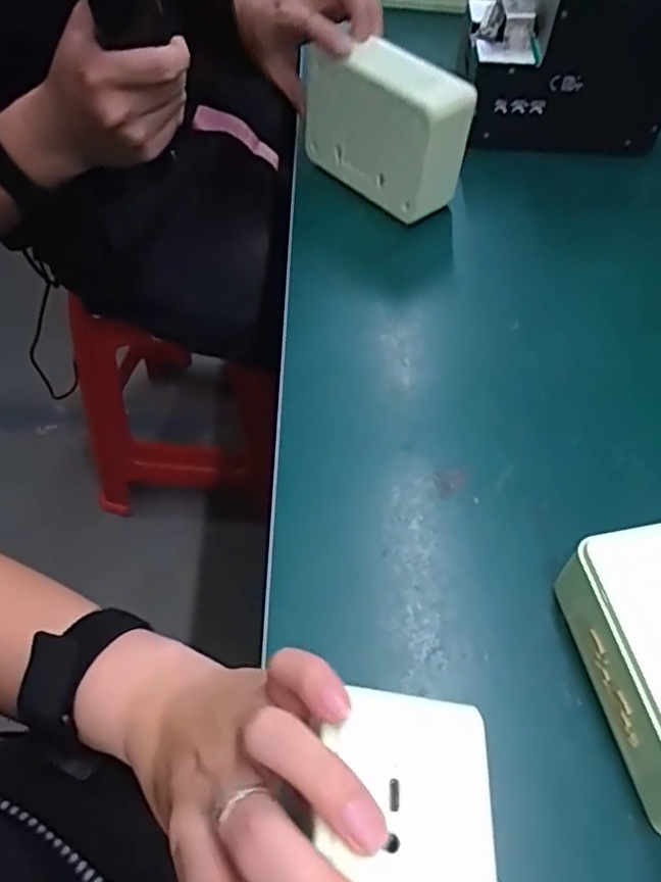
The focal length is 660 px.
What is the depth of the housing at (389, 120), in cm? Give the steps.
Opposite edges: (388, 41), (389, 214)
Physical size ≈ 15.0 cm
Apparent size = √((389 - 388)² + (214 - 41)²) = 173 px
Distance from the camera = focal length · physical size / apparent size = 660 · 15.0 / 173 = 57.2 cm
